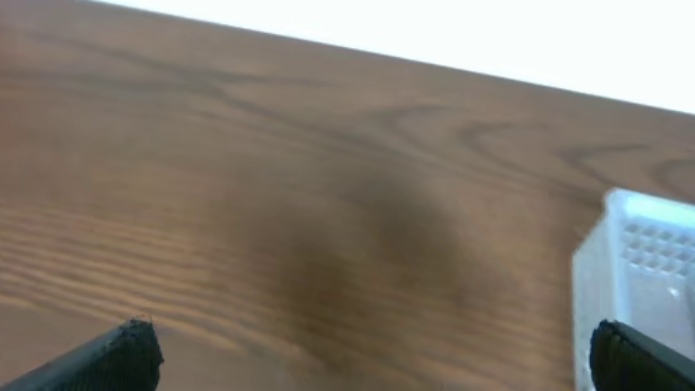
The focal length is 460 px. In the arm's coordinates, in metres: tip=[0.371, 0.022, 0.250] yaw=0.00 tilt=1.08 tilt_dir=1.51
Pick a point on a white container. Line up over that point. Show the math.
White container: at (684, 270)
Spot straight below the gripper: below the picture
Gap right in the picture ≈ 0.295 m
Gap up in the picture ≈ 0.140 m
Picture right, in the arm's axes = (cos(yaw), sin(yaw)) = (cos(0.00), sin(0.00)) = (1.000, 0.000)
Picture up, in the arm's axes = (-sin(yaw), cos(yaw)) = (0.000, 1.000)
Move = gap right × picture right + gap up × picture up = 0.295 × (1.000, 0.000) + 0.140 × (0.000, 1.000) = (0.295, 0.140) m
Target = tip + move = (0.371, 0.022) + (0.295, 0.140) = (0.666, 0.162) m
Length of the move = √(0.295² + 0.140²) = 0.327 m
Lined up before the move (within 0.02 m)? 0.327 ≥ 0.02, so no
